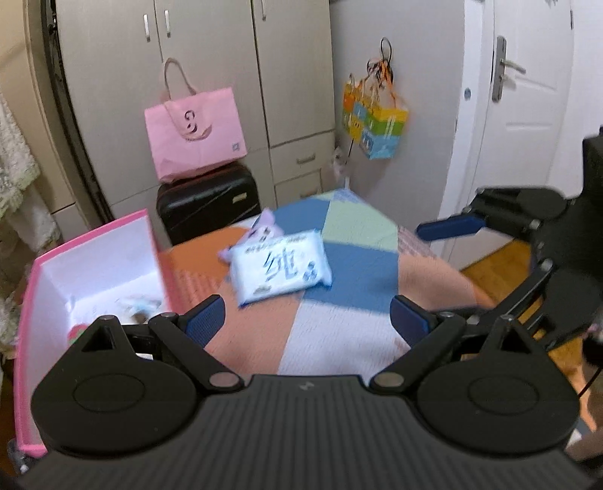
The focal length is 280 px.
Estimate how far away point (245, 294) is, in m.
0.34
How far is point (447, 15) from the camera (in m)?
0.52
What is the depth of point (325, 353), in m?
0.29
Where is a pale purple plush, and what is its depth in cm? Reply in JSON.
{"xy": [264, 228], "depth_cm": 41.4}
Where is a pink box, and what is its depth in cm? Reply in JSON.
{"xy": [78, 281], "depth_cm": 32.3}
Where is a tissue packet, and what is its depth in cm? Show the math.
Location: (292, 262)
Endpoints: (230, 277), (326, 256)
Span in the image = √((326 - 230)² + (277 - 256)²) = 98 px
Physical span ≈ 12.9 cm
Depth = focal length × physical span / span in the image = 280 × 12.9 / 98 = 36.9 cm
